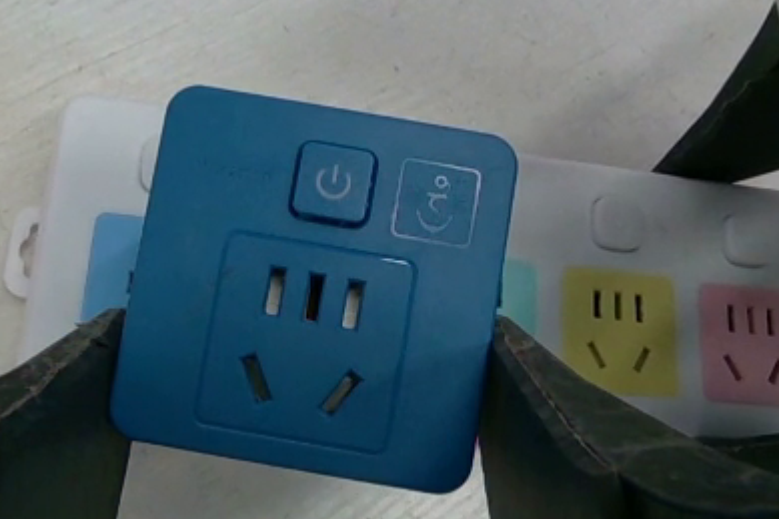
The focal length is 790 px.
If the goal is to get the white power strip at 739,311 farther from the photo's vertical midline, should I tap its right or left side?
left
Suppose a robot must pull the white power strip at 739,311, not push it, so it ends up further off-centre in the image. Which side of the white power strip at 739,311 should the gripper hold, right or left?
right
